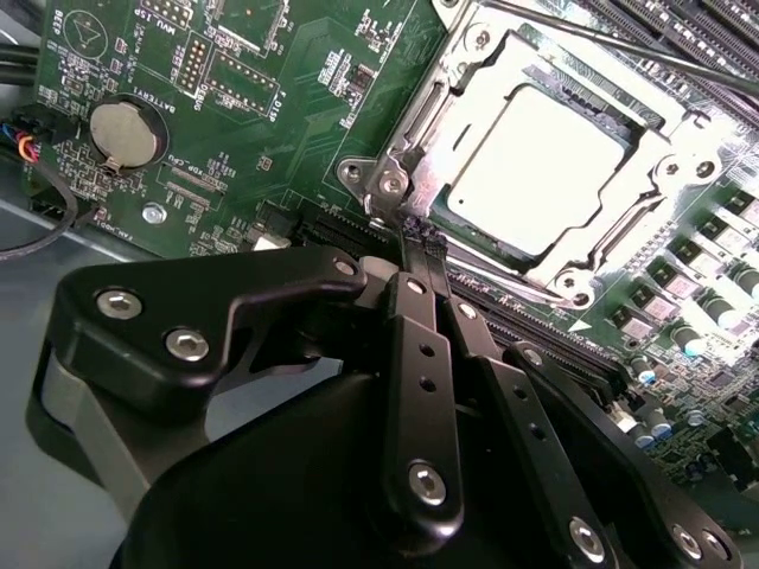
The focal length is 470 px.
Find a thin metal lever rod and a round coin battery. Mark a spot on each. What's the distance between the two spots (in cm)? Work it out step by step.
Thin metal lever rod: at (623, 45), depth ≈ 12.5 cm
Round coin battery: at (122, 133), depth ≈ 14.0 cm
Offset across the image ≈ 14.4 cm
Depth offset = 14.0 - 12.5 = 1.5 cm
Straight-line distance = √(offset across the image² + depth offset²) = √(14.4² + 1.5²) = 14.5 cm
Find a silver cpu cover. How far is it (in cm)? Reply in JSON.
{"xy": [474, 84], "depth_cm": 12.8}
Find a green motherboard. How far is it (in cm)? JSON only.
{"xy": [274, 106], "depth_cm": 14.0}
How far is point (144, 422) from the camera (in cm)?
6.7
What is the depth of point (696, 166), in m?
0.141
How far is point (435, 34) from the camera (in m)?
0.128
